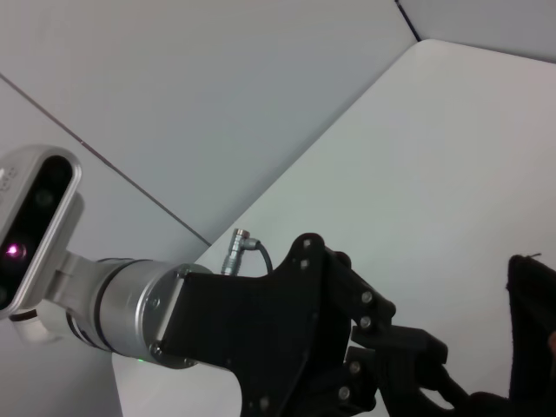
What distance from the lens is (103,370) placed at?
77.6cm

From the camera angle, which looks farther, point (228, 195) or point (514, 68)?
point (228, 195)

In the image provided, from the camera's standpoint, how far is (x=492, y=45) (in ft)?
2.051

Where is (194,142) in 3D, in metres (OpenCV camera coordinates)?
(-0.116, -0.087, 0.683)

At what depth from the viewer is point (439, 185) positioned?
53.2cm

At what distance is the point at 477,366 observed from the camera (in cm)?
39.5

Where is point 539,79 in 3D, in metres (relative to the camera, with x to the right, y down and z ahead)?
(0.260, -0.133, 0.541)

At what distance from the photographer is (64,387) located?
762 mm

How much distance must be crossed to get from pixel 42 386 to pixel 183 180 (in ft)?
1.171

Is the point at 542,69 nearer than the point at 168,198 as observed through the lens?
Yes

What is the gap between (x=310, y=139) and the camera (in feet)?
2.464

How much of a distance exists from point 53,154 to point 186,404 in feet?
1.373

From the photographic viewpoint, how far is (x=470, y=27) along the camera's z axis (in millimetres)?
633

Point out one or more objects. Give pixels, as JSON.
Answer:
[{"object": "bag", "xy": [532, 340]}]

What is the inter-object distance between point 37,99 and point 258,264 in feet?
1.016

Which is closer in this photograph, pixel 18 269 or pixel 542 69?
pixel 18 269

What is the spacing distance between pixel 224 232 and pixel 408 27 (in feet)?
1.267

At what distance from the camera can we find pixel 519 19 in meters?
0.549
